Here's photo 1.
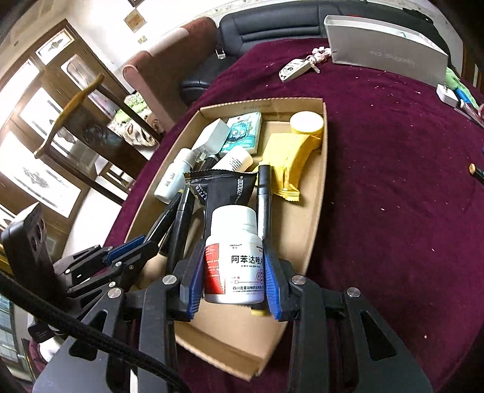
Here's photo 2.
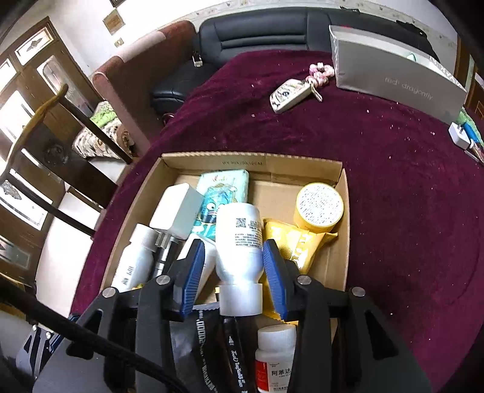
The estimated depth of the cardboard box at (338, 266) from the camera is 11.6 centimeters.
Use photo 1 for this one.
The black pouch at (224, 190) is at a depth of 17.0 centimeters.
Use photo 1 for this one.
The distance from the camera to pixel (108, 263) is 15.9 centimeters.
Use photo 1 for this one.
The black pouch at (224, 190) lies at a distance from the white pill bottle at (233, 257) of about 8.6 centimeters.
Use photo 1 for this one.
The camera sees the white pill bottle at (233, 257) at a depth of 9.3 centimeters.
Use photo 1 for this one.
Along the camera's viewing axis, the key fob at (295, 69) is 28.6 centimeters out.
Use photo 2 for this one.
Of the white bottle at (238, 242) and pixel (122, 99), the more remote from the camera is pixel (122, 99).
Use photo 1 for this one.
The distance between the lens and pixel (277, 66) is 33.9 centimeters.
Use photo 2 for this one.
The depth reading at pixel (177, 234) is 16.2 centimeters.
